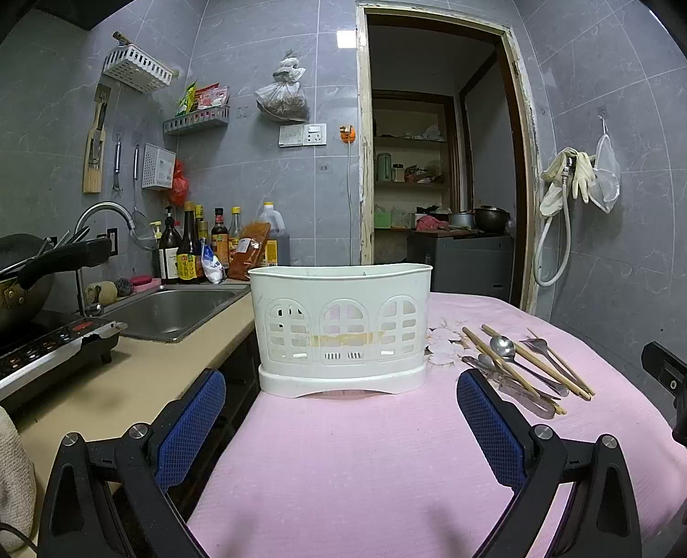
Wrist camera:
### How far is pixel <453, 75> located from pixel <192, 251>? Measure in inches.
~93.8 in.

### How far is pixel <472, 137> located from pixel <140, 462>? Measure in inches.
~91.7 in.

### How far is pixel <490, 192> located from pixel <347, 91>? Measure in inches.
~47.6 in.

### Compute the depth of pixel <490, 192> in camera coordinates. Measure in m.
~1.613 m.

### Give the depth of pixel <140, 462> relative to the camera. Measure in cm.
~4.7 cm.

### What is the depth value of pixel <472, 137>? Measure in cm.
~179.2 cm.

